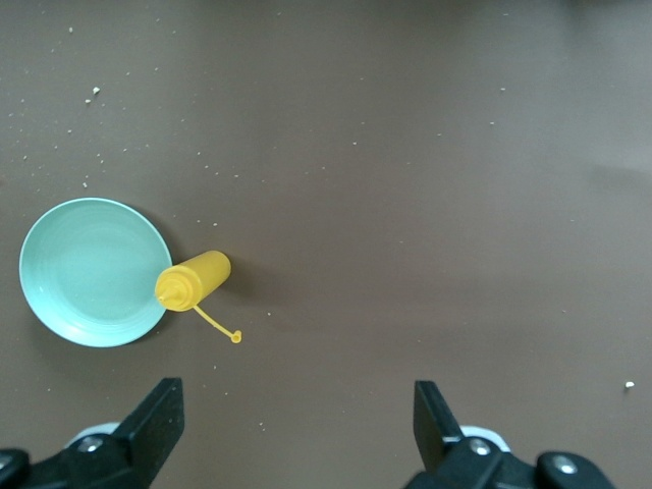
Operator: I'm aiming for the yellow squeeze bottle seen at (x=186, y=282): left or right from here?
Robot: Looks like left.
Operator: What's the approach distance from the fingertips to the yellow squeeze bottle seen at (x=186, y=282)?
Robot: About 226 millimetres.
